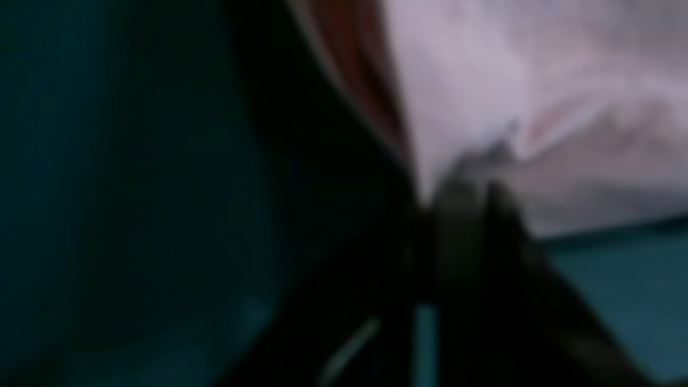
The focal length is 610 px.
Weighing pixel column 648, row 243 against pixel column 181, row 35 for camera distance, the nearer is pixel column 181, row 35.
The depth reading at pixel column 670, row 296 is 14 centimetres.
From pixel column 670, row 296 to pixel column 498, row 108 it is 7 centimetres.
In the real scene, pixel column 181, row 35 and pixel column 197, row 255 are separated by 4 centimetres, point to point.
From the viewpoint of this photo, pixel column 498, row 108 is 11 centimetres away.
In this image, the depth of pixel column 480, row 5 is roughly 12 centimetres.
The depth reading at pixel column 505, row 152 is 12 centimetres.
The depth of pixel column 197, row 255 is 11 centimetres.
